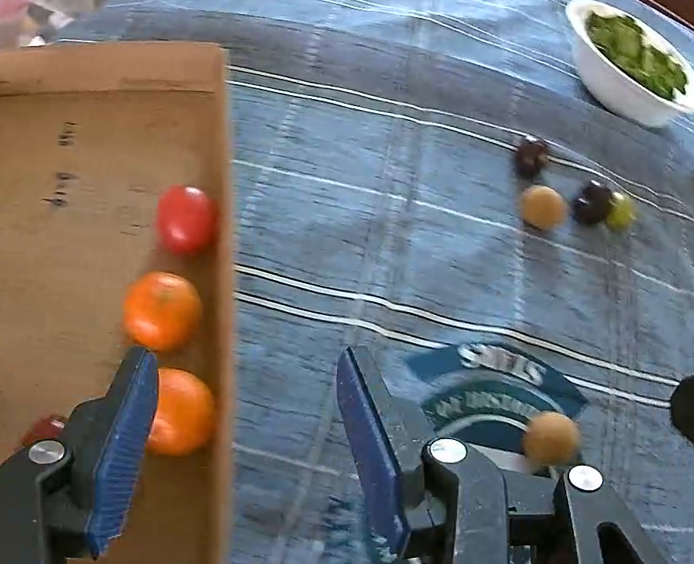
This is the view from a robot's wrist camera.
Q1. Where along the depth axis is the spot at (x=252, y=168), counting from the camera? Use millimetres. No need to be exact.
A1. 273

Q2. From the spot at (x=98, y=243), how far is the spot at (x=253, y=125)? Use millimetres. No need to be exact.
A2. 125

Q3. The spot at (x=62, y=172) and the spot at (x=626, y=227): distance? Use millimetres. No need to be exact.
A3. 368

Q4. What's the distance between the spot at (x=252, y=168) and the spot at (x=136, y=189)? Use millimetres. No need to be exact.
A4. 69

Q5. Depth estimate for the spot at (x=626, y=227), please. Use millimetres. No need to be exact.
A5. 297

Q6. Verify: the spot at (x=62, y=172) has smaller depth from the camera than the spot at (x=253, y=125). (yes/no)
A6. Yes

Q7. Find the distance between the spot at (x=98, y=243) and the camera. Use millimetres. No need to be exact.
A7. 223

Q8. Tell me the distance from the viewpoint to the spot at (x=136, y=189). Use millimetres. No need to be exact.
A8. 244

